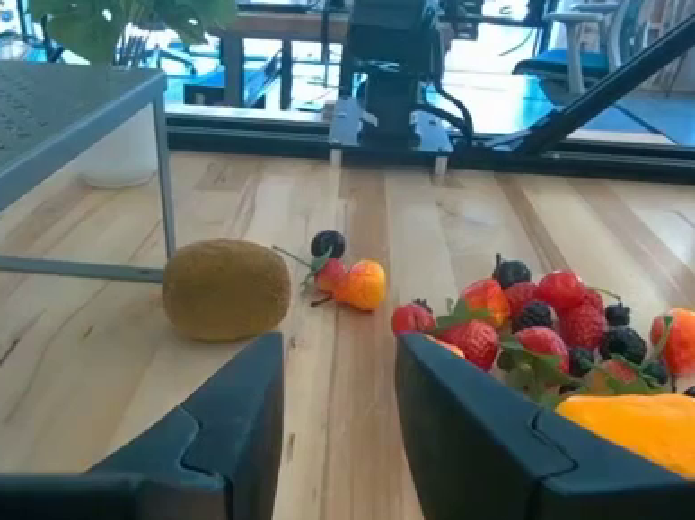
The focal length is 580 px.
Input: In the camera view, which side of the red strawberry seen at 475,338, left or right, faces toward the gripper?
Output: Left
Input: Which appears later when sweeping across the photo from left to right, the red strawberry seen at 475,338 or the knobbly blackberry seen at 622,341?
Output: The knobbly blackberry
Input: If someone blew on the knobbly blackberry from the side facing the middle of the photo, which way would it drift in the image, left or right?
Output: Right
